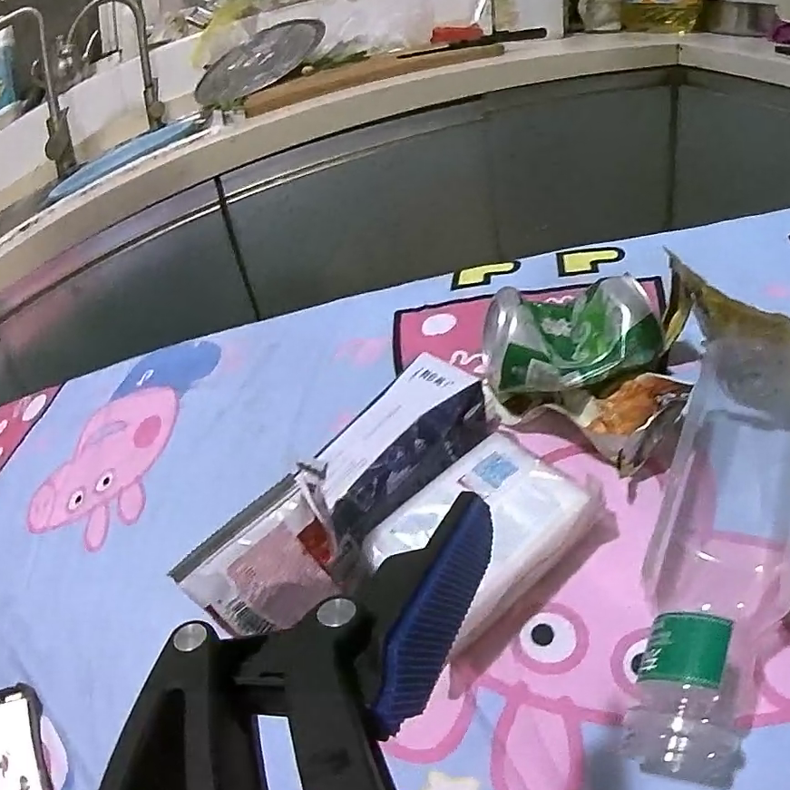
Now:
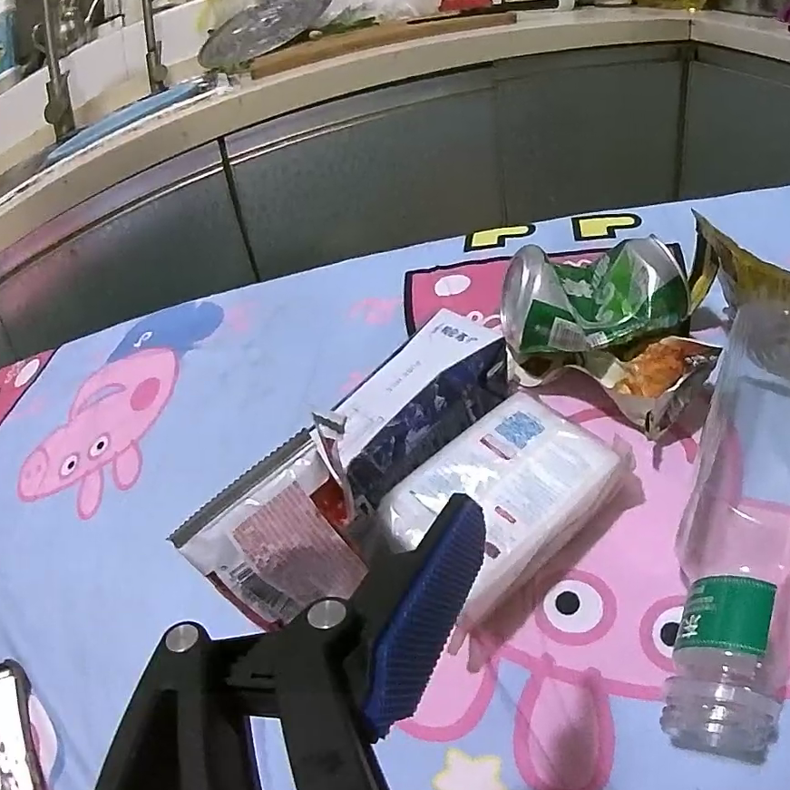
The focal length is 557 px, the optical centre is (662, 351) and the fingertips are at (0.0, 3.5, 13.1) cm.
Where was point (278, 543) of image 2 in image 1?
[268, 579]
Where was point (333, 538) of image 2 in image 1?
[318, 574]
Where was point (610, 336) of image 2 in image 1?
[585, 375]
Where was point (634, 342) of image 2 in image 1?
[610, 380]
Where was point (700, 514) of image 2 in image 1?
[672, 548]
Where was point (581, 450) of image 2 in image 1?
[553, 489]
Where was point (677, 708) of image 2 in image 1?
[638, 737]
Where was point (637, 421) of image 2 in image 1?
[611, 458]
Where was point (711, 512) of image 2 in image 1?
[684, 544]
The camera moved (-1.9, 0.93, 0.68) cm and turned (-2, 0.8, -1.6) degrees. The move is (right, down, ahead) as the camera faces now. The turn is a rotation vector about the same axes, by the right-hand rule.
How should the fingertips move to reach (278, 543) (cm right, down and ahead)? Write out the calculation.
Match in image 1: (268, 579)
Lens distortion: too large to triangulate
Estimated depth ~ 15.6 cm
Right of the camera ~ -13.7 cm
Down from the camera ~ 6.9 cm
Offset = (right, down, depth) - fingertips = (-13.7, 6.9, 15.6) - (0.0, 3.5, 13.1) = (-13.7, 3.4, 2.5) cm
Is that point where the fingertips would close? no
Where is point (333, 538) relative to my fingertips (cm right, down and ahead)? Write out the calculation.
Match in image 1: (318, 574)
Lens distortion: too large to triangulate
Estimated depth ~ 17.0 cm
Right of the camera ~ -12.1 cm
Down from the camera ~ 6.9 cm
Offset = (right, down, depth) - fingertips = (-12.1, 6.9, 17.0) - (0.0, 3.5, 13.1) = (-12.1, 3.4, 3.9) cm
Is that point where the fingertips would close? no
